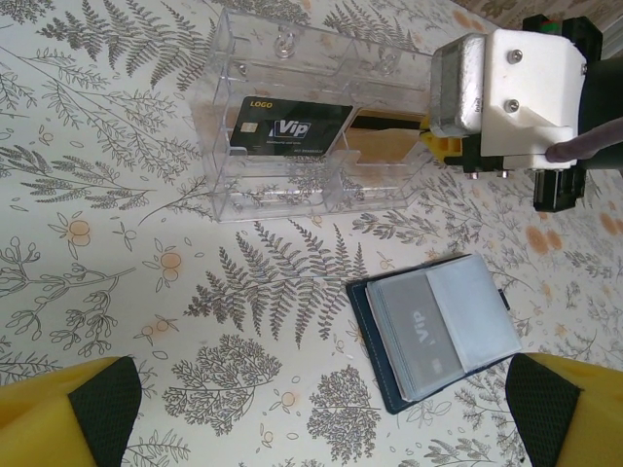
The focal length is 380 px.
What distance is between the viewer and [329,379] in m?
0.27

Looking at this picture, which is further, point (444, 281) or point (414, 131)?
point (444, 281)

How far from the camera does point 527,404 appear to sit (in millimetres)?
86

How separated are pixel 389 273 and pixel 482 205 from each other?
0.18 meters

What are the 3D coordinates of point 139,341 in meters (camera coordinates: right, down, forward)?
(-0.105, 0.064, 0.226)

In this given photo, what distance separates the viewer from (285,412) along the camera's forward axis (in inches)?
9.83

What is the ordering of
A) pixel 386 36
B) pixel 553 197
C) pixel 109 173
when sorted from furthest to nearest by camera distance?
pixel 386 36, pixel 109 173, pixel 553 197

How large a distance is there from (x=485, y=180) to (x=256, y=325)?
1.159ft

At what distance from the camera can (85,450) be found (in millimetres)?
75

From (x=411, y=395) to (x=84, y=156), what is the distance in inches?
11.44

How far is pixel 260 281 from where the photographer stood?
0.28 metres

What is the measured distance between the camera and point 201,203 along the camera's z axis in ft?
0.92

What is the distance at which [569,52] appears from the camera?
0.16 m

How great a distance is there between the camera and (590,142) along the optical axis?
0.14 m

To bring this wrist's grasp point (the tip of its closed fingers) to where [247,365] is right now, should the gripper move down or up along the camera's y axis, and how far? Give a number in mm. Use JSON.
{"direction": "down", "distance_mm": 52}

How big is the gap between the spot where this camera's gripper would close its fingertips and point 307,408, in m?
0.18

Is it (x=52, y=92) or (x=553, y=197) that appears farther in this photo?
(x=52, y=92)

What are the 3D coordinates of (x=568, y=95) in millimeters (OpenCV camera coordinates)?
(114, -62, 168)

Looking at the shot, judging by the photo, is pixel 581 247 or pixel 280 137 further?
pixel 581 247

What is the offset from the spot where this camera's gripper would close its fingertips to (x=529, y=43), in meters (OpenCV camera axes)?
(0.087, -0.114, 0.062)

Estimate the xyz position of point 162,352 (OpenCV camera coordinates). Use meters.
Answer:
(-0.093, 0.072, 0.229)

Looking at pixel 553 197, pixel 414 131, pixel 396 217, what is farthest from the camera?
pixel 396 217

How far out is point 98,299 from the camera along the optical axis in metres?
0.22

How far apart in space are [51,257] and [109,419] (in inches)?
7.03

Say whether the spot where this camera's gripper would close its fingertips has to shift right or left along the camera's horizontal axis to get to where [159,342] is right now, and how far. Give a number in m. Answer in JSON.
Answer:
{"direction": "left", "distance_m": 0.097}

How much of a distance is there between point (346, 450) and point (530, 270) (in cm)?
31.5

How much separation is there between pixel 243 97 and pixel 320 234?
13.0 cm
